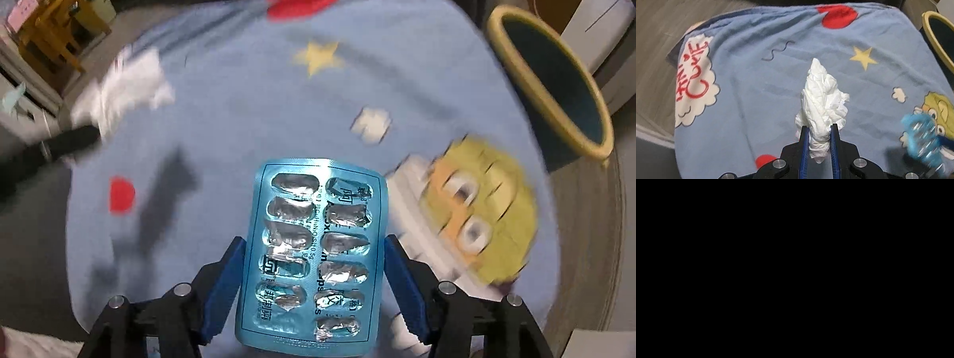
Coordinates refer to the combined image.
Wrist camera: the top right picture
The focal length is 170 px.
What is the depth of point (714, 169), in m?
0.156
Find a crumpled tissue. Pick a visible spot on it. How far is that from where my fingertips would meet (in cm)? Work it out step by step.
Where the fingertips would meet: at (820, 133), depth ~ 13.1 cm
Crumpled tissue: at (823, 98), depth ~ 13.9 cm
Forward = object depth - fingertip depth = 13.9 - 13.1 = 0.8 cm
Right of the fingertips ~ 0.3 cm
Down from the fingertips ~ -2.8 cm
Total distance = sqrt(forward**2 + right**2 + down**2) = sqrt(0.8**2 + 0.3**2 + (-2.8)**2) = 2.9 cm
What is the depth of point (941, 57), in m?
0.323
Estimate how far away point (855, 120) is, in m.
0.232
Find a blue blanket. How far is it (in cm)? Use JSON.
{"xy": [755, 84], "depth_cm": 21.9}
